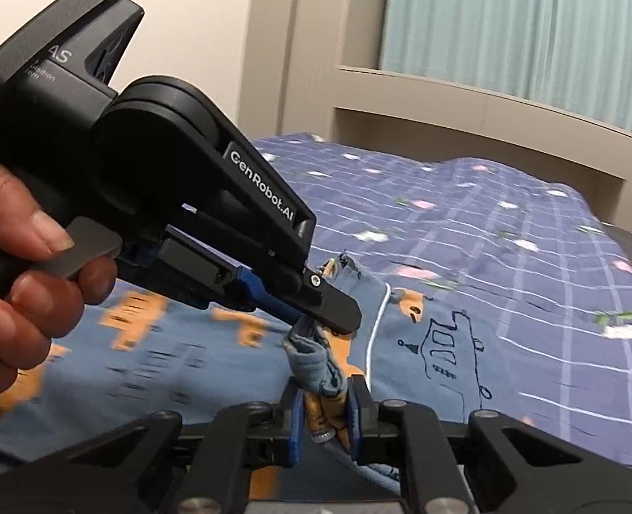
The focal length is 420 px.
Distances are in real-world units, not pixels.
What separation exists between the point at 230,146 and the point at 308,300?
7.4 cm

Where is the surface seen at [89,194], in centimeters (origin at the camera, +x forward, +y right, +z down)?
(12.4, -7.5, -2.2)

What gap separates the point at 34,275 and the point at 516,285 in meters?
0.457

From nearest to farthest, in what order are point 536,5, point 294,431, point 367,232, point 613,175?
1. point 294,431
2. point 367,232
3. point 613,175
4. point 536,5

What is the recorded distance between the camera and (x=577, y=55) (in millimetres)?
1674

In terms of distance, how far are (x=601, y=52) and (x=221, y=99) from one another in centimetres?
199.2

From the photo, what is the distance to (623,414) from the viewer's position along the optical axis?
23.8 centimetres

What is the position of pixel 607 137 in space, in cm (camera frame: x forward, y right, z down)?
(139.0, 120.0, -52.0)

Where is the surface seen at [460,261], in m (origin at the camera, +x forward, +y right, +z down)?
(0.483, 0.172, 0.004)

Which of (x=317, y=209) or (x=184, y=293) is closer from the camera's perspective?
(x=184, y=293)

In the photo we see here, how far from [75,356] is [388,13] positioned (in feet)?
7.810

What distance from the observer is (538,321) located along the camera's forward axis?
1.197ft

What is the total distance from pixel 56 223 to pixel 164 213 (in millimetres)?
38

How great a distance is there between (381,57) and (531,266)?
2.019 m

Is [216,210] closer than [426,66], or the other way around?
[216,210]

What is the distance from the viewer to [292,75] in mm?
1950

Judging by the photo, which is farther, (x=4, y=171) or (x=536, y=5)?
(x=536, y=5)

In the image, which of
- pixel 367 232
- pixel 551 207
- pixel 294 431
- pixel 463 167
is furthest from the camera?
pixel 463 167

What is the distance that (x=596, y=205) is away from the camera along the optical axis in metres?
1.593

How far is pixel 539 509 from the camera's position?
1.95 inches

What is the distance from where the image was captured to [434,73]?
6.844 feet

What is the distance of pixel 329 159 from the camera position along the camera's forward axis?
43.37 inches

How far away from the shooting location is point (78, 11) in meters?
0.113
